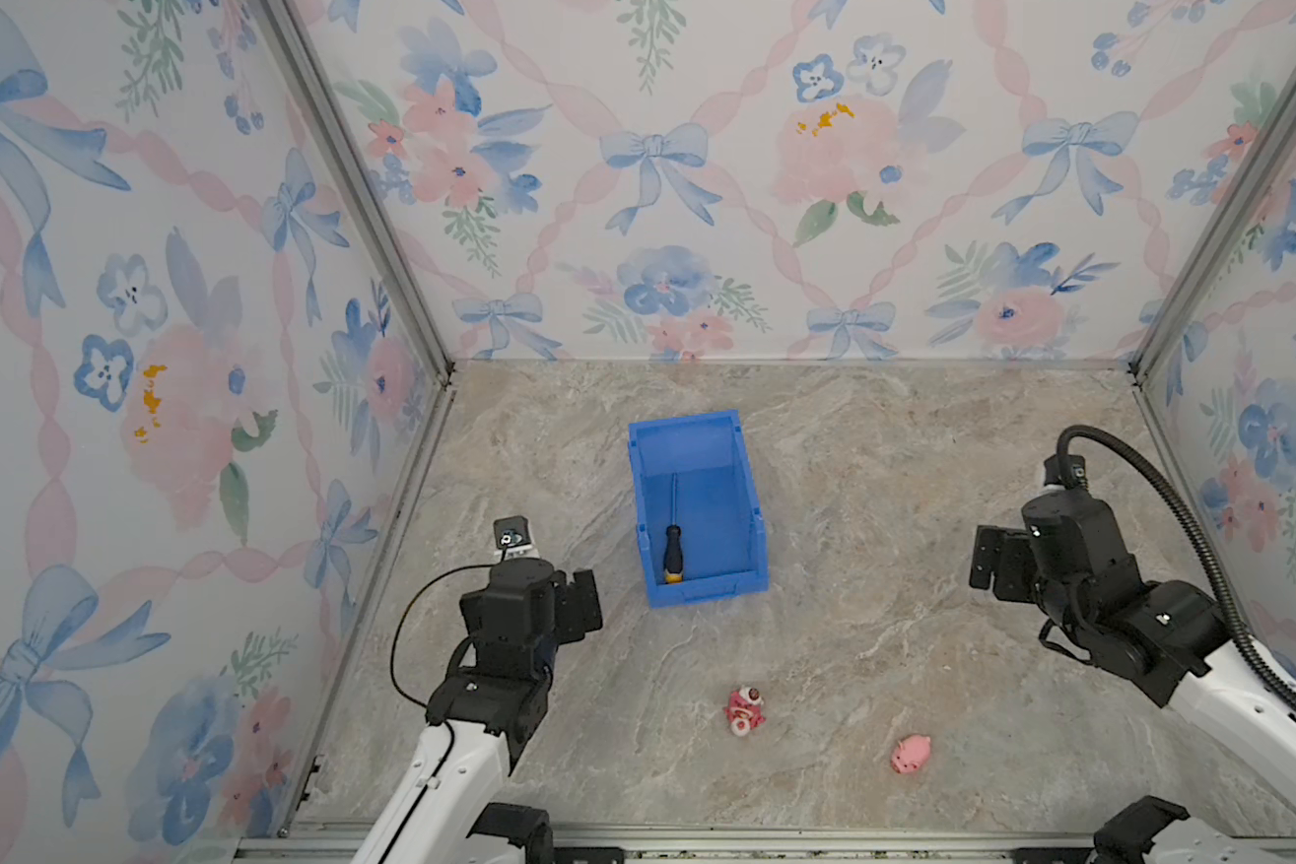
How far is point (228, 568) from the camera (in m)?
0.747
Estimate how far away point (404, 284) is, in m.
1.105
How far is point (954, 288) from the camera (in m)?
1.147
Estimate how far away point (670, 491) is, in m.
1.066
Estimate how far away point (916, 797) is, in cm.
81.6
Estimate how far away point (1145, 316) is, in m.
1.187
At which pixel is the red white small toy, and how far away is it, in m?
(744, 712), 0.829 m
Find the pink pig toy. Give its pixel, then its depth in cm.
(911, 755), 82.3 cm
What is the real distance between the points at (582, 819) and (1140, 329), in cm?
108.8
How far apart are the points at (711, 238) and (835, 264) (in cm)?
19.0
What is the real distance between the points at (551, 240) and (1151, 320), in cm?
95.1
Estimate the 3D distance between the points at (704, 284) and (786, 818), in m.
0.747
